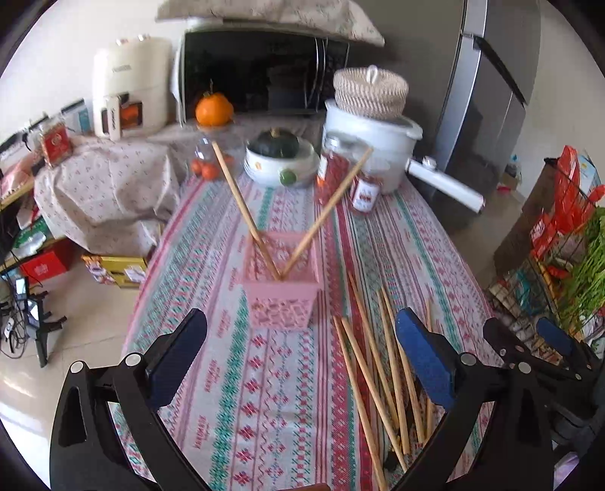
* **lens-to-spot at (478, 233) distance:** 109 cm
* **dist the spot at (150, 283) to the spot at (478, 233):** 149 cm
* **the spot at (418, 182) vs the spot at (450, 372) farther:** the spot at (418, 182)
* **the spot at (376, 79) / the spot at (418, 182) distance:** 36 cm
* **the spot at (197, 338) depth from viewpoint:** 9 cm
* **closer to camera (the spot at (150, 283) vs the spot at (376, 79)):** the spot at (150, 283)
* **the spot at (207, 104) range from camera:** 39 cm
